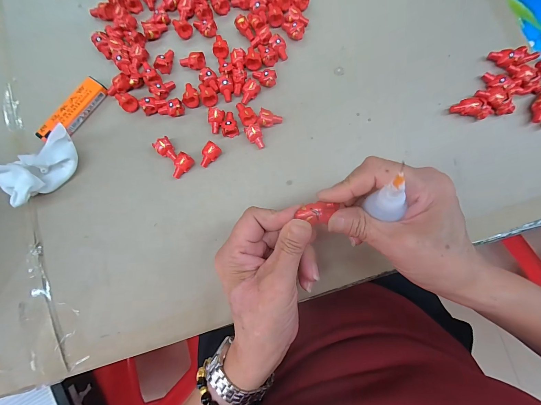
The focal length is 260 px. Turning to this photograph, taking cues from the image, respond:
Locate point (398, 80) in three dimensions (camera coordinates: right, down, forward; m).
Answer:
(0.138, -0.132, 0.277)

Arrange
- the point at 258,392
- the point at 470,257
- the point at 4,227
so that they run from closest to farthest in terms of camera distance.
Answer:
the point at 470,257 < the point at 258,392 < the point at 4,227

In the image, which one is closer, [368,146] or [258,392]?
[258,392]

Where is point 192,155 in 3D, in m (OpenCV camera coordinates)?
(-0.081, -0.049, 0.266)

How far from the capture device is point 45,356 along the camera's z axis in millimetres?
245

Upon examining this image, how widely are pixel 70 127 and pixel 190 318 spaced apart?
8.96 inches

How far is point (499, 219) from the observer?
26.8 cm

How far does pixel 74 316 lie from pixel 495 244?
116.1 centimetres

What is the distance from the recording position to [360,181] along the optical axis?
175 millimetres

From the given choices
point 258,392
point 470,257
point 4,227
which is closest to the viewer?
point 470,257

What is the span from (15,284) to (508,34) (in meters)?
0.571

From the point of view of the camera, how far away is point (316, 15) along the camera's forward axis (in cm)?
29.0

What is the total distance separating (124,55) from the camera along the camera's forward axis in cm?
27.1

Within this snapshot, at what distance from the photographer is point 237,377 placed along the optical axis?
0.190 m

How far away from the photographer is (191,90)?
265 mm

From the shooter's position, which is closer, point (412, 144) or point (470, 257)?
point (470, 257)

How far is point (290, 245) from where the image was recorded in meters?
0.190

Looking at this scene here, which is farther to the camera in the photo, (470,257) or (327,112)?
(327,112)

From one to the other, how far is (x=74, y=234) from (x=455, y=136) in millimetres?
399

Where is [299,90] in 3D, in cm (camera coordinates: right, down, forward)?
(3.1, -12.1, 27.7)

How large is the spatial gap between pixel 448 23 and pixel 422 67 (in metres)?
0.065

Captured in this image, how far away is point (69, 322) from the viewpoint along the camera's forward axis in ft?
0.812

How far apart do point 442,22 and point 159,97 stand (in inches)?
12.70
